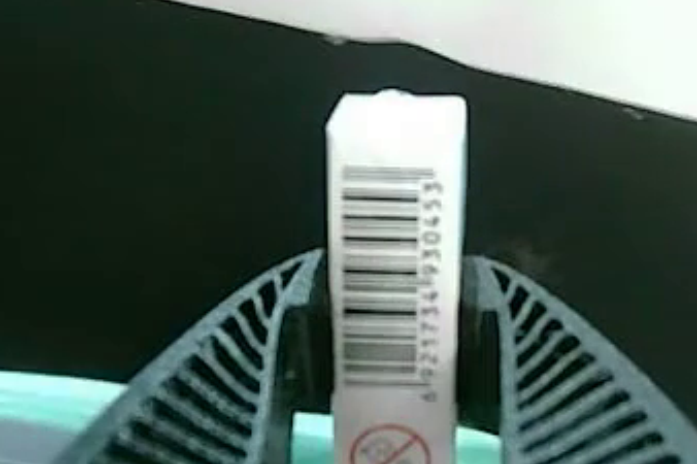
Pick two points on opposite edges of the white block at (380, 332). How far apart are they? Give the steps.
True size ≈ 1.6 cm
Edges: (333, 332), (456, 332)
Size in pixels = 456 − 333 = 123 px
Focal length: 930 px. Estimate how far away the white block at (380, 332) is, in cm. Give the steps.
Distance = focal length × true size / size in pixels = 930 × 1.6 / 123 = 12.1 cm
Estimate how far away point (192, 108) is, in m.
0.567
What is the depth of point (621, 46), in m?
0.499
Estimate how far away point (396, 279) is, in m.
0.122
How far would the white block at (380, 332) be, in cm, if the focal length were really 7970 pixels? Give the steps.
Distance = focal length × true size / size in pixels = 7970 × 1.6 / 123 = 103.7 cm
